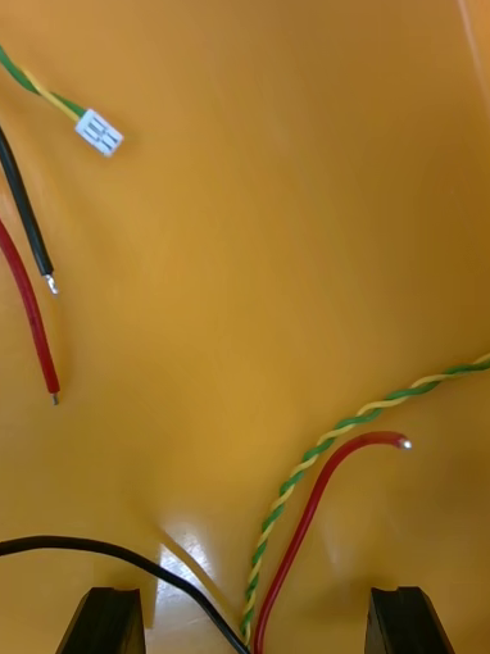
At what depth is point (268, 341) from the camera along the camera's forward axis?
0.292ft

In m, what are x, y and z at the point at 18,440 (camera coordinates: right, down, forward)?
(-0.042, 0.021, 0.093)

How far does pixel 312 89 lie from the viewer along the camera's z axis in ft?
0.256

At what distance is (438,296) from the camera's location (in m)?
0.088

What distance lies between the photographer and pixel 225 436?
9.4cm

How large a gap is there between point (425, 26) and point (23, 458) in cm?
9.8

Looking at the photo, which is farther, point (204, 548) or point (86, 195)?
point (204, 548)

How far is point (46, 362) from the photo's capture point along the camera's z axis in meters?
0.086

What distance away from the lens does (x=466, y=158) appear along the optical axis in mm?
82

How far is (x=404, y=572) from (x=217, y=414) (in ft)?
0.182

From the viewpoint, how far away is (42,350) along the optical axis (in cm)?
8.5

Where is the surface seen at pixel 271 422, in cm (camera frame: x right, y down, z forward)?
(0.5, 1.8, 9.4)

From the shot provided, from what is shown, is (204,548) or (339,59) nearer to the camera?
(339,59)

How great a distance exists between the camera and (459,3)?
7.6 centimetres

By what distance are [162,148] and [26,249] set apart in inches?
1.07

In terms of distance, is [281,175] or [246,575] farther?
[246,575]

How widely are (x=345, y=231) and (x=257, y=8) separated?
0.114 ft

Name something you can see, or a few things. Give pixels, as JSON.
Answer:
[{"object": "twisted green-yellow cable", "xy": [332, 431]}]
